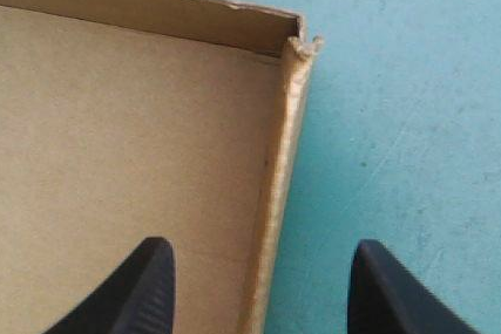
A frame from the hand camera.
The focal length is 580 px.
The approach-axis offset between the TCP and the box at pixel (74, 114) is 0.144 metres.
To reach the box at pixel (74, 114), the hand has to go left.
